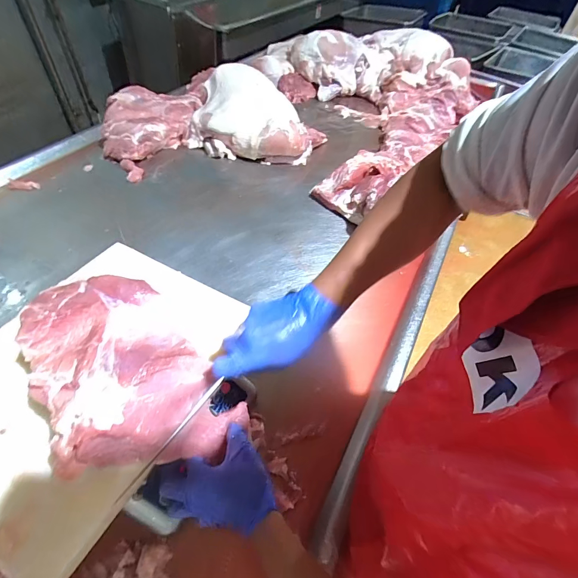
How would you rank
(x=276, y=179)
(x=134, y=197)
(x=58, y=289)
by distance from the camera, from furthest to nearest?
(x=276, y=179) > (x=134, y=197) > (x=58, y=289)

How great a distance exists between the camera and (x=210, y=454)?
411 mm

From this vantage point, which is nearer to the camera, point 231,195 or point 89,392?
point 89,392

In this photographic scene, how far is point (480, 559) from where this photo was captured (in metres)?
0.180

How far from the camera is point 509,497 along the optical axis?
0.589 ft

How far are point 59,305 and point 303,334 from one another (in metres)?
0.311

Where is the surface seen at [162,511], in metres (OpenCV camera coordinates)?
(-0.159, 0.280, 0.416)

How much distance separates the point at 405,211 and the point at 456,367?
0.625 feet

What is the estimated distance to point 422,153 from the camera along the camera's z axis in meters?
1.068

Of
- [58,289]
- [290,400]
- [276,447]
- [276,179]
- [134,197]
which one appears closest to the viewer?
[58,289]

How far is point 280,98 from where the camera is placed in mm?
1073

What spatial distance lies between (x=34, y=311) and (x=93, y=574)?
335 mm

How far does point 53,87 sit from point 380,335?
2.005 m

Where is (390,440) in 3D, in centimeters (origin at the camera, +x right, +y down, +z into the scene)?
(9.5, 14.1, 30.8)

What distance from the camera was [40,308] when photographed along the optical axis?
0.411 meters

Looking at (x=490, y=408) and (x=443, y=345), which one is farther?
(x=443, y=345)

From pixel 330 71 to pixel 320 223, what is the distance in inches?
33.90

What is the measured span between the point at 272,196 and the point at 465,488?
2.761ft

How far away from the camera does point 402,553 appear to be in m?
0.260

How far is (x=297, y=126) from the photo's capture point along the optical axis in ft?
3.287

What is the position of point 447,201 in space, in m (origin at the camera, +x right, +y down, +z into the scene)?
(0.191, -0.105, 0.399)

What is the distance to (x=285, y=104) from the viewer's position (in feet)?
3.508

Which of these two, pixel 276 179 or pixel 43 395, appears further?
pixel 276 179
